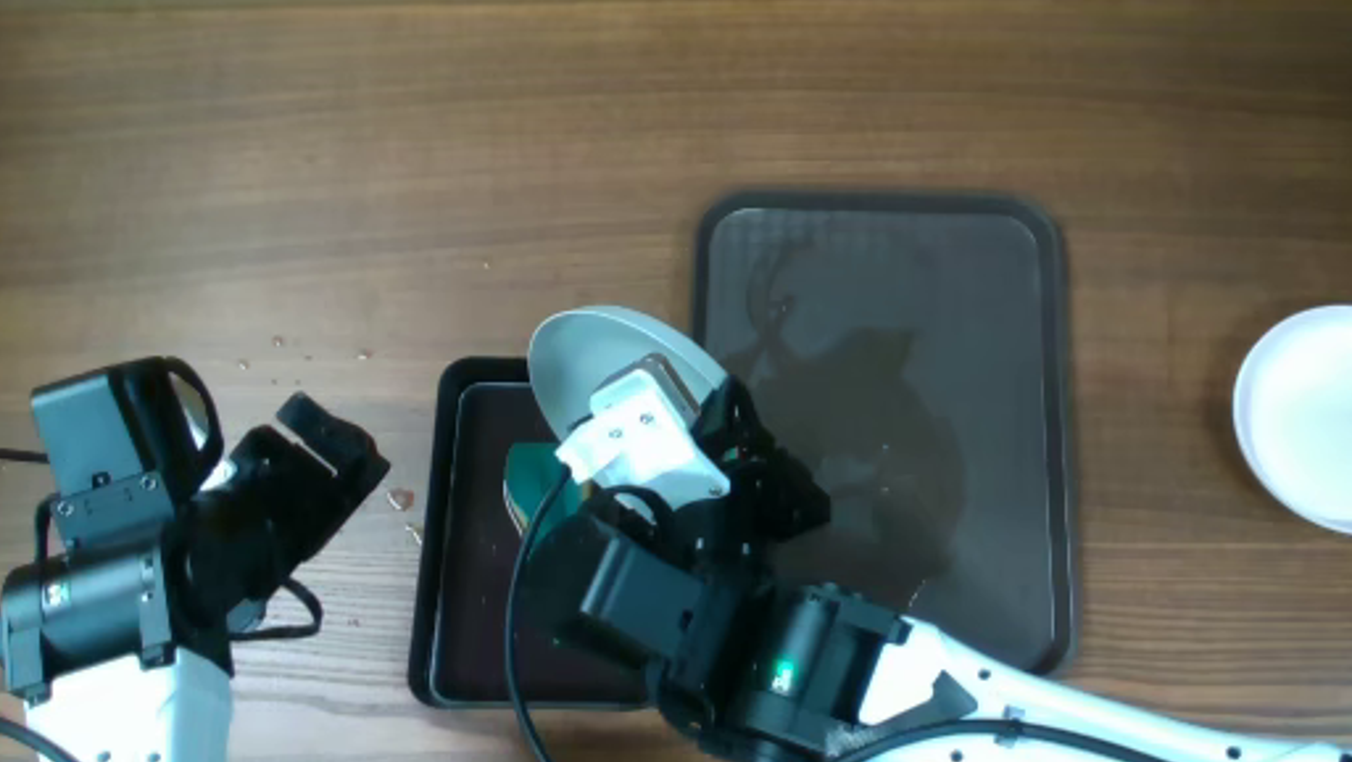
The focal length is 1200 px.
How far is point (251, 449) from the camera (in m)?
0.65
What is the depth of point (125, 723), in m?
0.46
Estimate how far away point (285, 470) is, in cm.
65.1
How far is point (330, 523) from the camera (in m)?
0.66
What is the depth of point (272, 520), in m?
0.63
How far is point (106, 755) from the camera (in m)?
0.45
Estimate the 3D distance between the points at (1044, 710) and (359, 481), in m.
0.40
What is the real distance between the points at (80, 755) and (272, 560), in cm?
18.2
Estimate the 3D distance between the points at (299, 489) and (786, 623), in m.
0.30
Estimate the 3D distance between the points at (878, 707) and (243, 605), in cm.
37.9
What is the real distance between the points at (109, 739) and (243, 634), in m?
0.25
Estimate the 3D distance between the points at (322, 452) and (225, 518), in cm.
9.0
